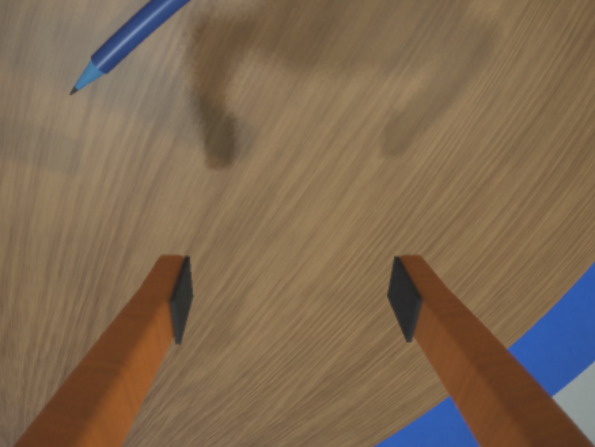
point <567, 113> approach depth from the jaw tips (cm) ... 8.2
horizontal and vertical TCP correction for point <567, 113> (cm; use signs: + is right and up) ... +17.2, +5.1
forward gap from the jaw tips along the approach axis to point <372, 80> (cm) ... 6.3
